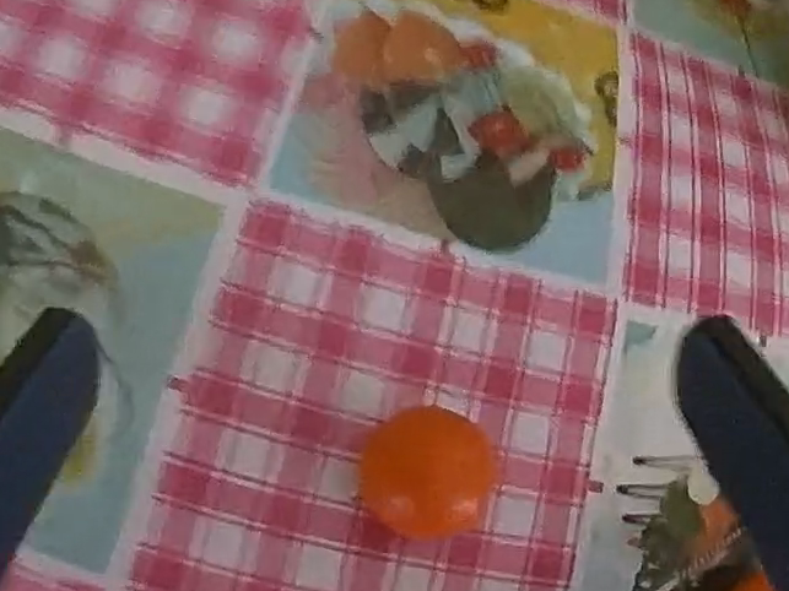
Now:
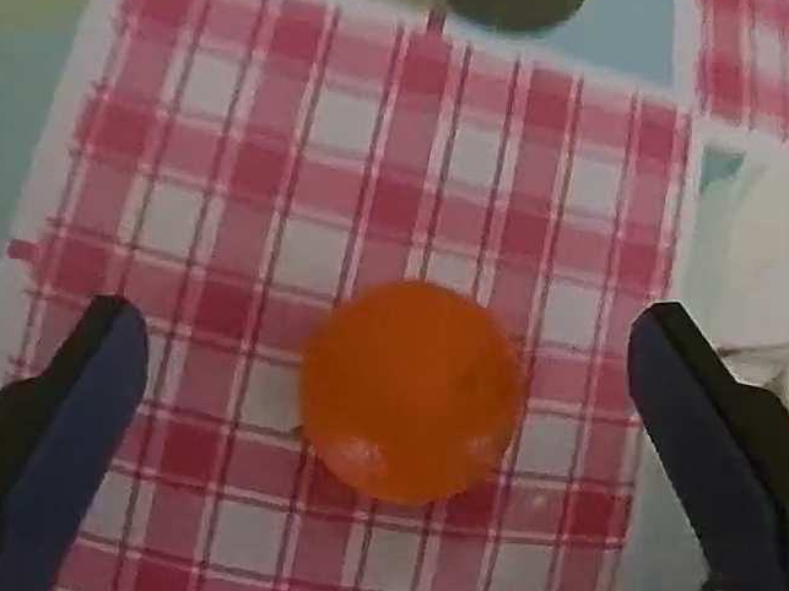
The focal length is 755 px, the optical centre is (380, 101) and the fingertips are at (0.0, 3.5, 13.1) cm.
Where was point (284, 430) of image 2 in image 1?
[345, 500]
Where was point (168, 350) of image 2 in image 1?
[272, 449]
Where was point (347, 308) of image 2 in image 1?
[387, 424]
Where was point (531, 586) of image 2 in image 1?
out of view
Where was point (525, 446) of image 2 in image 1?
[500, 517]
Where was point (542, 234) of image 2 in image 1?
[512, 381]
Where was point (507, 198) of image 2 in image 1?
[489, 358]
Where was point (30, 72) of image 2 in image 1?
[180, 271]
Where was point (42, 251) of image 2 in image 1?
[191, 386]
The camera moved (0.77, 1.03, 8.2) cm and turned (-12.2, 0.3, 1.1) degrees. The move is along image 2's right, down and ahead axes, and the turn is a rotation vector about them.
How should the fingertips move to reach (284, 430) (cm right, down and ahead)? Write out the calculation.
Same point in image 1: (345, 500)
Lens distortion: too large to triangulate
Depth by eye ≈ 12.1 cm
Right of the camera ≈ -1.7 cm
Down from the camera ≈ 5.7 cm
From the fingertips = (right, down, depth) - fingertips = (-1.7, 5.7, 12.1) - (0.0, 3.5, 13.1) = (-1.7, 2.2, -1.0) cm
Between the fingers? no
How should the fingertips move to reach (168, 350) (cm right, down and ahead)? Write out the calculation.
Same point in image 1: (272, 449)
Lens distortion: large, but it has little effect on this depth
Without the rotation = (272, 449) rotated by (12.2, -0.3, -1.1) degrees = (280, 271)
Shift in x = 280 - 168 = 112 px
Pixels from centre = 280 - 380 = -100 px
Depth = (focal length · move right - pixels from centre · move ahead) / shift = (755 · 0.77 - (-100) · 8.2) / 112 = (581.35 - (-820)) / 112 = 1401.35 / 112 = 12.5 cm
Right of the camera ≈ -3.8 cm
Down from the camera ≈ 4.4 cm
From the fingertips = (right, down, depth) - fingertips = (-3.8, 4.4, 12.5) - (0.0, 3.5, 13.1) = (-3.8, 0.9, -0.6) cm
Between the fingers? maybe
